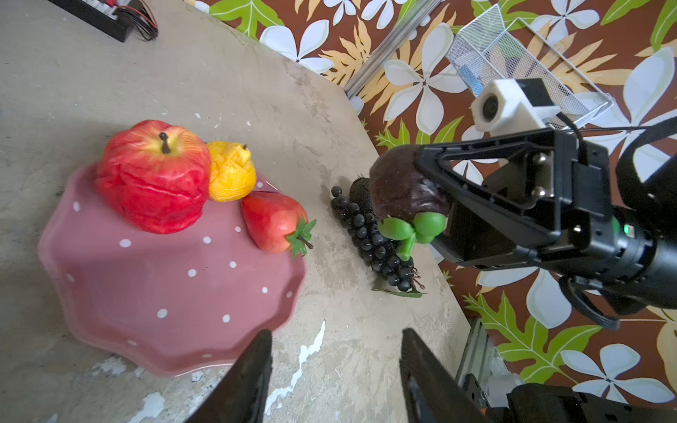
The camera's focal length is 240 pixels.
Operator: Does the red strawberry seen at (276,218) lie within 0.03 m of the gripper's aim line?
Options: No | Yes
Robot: No
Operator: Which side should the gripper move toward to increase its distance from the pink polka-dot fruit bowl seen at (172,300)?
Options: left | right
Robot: right
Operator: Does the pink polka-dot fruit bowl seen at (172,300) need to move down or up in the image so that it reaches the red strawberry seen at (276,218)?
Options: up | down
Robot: up
